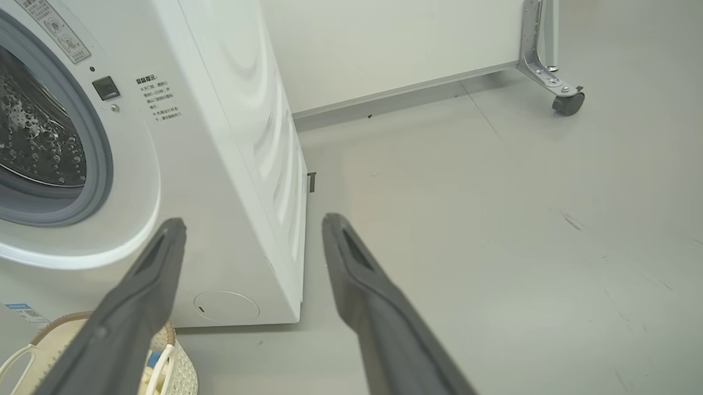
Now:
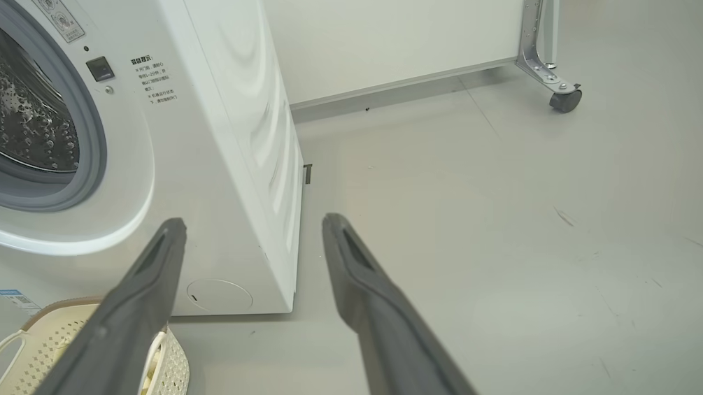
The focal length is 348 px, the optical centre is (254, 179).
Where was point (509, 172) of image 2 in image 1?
[514, 176]
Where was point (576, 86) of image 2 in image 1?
[579, 88]
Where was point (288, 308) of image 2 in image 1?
[295, 318]
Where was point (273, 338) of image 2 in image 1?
[281, 348]
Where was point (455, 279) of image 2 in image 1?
[462, 286]
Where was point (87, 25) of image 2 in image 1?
[93, 47]
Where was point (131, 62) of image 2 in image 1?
[136, 82]
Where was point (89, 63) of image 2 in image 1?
[95, 83]
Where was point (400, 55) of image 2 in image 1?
[401, 62]
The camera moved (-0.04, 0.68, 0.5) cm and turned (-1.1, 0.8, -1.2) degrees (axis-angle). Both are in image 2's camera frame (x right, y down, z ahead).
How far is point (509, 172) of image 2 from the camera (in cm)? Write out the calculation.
Match in image 1: (514, 176)
Lens distortion: small
With the camera's turn undone = (514, 176) rotated by (1.1, -0.8, 1.2) degrees = (507, 175)
Parallax in y = 175 - 172 = 3 px, too small to triangulate
Depth by eye ~ 68.1 cm
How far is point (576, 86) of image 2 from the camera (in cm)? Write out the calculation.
Match in image 1: (579, 88)
Lens distortion: too large to triangulate
Depth by eye ~ 73.9 cm
